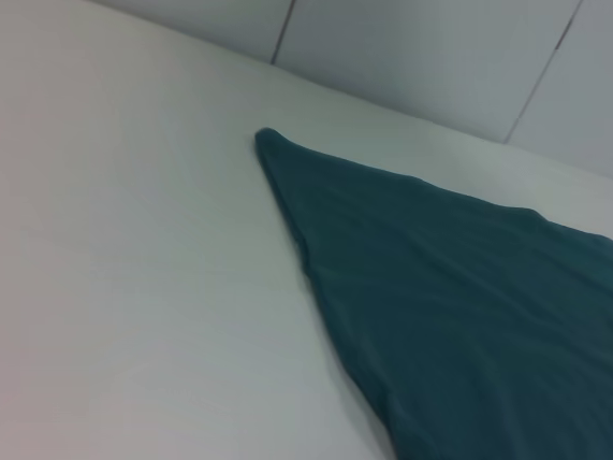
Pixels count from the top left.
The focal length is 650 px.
The spot at (606, 152): more than 800 mm from the lens or not? Yes
Judge whether the shirt at (467, 315) lies more than 1000 mm away from the camera. No
Tell me the distance between the camera and the spot at (487, 38). 965 mm
Need to know the nearer one: the spot at (10, 16) or the spot at (233, 200). The spot at (233, 200)
How far are the shirt at (467, 315) and the spot at (448, 217) from each other? 183 mm
In this picture, how far from the camera is the spot at (448, 217)? 629 mm
